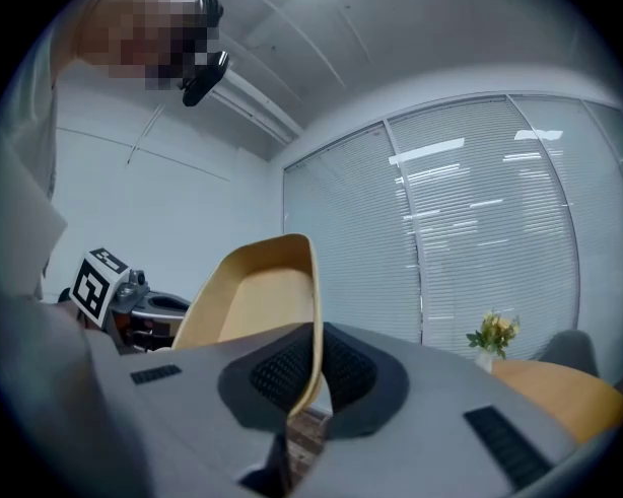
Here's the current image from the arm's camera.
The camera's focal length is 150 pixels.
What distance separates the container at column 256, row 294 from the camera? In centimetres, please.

I'd estimate 16.5 centimetres.

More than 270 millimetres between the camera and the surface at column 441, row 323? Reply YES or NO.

YES

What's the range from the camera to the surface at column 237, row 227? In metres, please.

About 1.321 metres from the camera.

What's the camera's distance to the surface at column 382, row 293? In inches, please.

I'd estimate 35.1 inches.

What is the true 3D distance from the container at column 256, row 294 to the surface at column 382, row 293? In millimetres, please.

It comes to 914 millimetres.

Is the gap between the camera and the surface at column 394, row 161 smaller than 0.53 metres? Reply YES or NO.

NO

